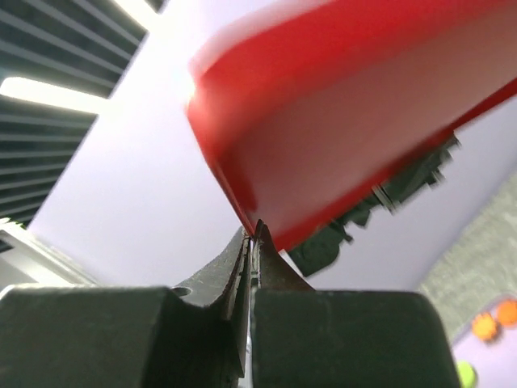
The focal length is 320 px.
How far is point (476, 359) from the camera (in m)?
0.510
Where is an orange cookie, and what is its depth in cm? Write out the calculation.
Position in the image: (485, 327)
Endpoints: (476, 336), (493, 319)
Apparent span = √((493 - 476)² + (336 - 319)²) = 24 px
Real span ≈ 3.9 cm
Depth = focal length × real span / apparent span = 320 × 3.9 / 24 = 52.0 cm
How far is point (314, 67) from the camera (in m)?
0.104
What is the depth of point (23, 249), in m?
0.787
